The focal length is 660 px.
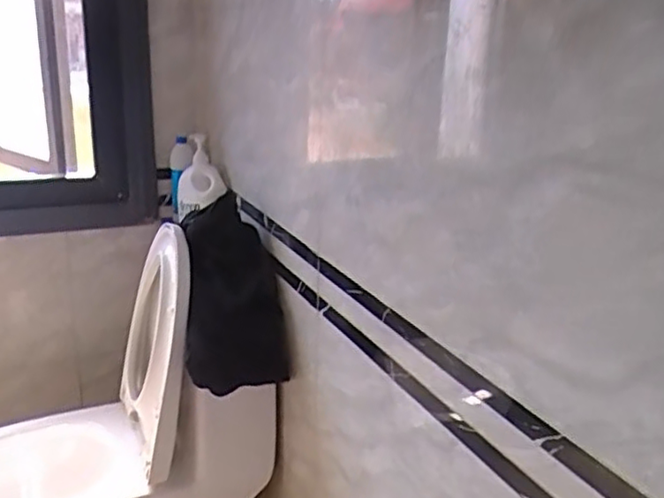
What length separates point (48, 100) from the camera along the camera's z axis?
66.97 inches

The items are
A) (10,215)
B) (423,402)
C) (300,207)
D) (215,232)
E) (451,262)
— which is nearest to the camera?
(451,262)

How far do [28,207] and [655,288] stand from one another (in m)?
1.494

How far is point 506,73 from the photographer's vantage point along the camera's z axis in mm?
629

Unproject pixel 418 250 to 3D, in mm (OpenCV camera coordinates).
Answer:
(103, 2, 796)

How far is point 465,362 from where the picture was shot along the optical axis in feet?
2.437

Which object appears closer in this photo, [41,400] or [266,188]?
[266,188]

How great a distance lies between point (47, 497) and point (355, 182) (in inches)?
35.76

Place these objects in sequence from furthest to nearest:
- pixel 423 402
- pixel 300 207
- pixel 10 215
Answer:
pixel 10 215 > pixel 300 207 > pixel 423 402

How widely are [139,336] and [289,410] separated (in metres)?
0.359

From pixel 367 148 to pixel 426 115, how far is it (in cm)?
21.1

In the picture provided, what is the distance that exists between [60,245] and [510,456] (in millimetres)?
1304

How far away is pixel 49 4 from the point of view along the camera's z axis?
160.5 cm

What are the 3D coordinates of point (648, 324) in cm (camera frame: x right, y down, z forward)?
(24.7, 5.9, 51.9)

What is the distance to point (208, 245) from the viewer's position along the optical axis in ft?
4.178

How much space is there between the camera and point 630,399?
1.774ft

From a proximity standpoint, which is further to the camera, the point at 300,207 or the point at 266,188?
the point at 266,188

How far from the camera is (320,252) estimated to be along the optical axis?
1.081m

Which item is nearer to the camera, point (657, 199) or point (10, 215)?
point (657, 199)

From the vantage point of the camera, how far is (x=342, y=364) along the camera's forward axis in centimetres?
104.7

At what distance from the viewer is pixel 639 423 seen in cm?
53.7

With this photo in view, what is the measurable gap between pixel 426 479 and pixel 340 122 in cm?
50.6

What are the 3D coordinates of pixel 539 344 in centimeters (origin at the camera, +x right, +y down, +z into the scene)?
(19.8, 9.1, 63.5)
